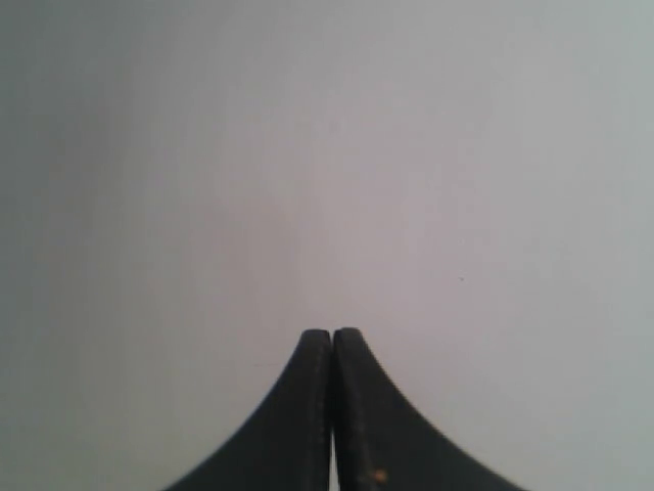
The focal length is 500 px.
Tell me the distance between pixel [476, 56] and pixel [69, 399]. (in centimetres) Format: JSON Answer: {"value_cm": 78.6}
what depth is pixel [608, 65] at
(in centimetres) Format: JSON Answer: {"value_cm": 63.0}
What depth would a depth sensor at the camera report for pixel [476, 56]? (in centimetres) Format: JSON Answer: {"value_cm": 66.7}
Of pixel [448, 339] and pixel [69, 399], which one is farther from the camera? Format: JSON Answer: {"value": "pixel [69, 399]"}
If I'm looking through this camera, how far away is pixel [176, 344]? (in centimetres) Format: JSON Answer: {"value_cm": 77.2}
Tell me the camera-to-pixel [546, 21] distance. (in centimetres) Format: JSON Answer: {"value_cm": 64.7}
